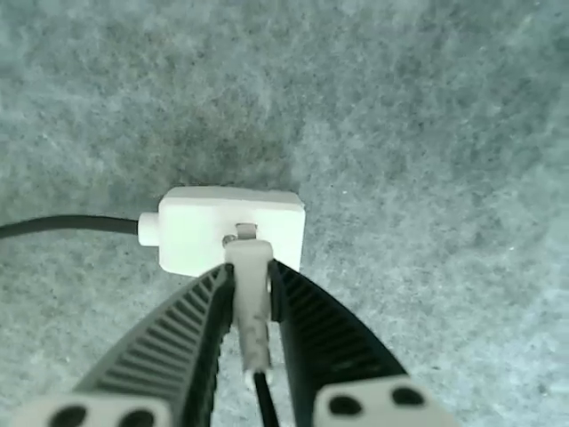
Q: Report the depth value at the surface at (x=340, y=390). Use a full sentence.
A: The z-distance from the camera to the surface at (x=340, y=390) is 77mm.
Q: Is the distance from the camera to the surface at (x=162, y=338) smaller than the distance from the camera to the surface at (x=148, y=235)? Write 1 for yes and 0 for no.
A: 1
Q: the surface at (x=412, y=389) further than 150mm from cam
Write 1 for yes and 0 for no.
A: 0
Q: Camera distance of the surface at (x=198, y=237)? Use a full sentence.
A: The surface at (x=198, y=237) sits 164mm from the camera.
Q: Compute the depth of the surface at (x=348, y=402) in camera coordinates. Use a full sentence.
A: Looking through the camera, the surface at (x=348, y=402) is about 76mm away.
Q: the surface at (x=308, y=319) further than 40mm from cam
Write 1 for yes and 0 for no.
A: 1
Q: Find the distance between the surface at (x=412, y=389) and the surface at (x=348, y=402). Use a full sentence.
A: A straight line from the surface at (x=412, y=389) to the surface at (x=348, y=402) would be 13mm long.
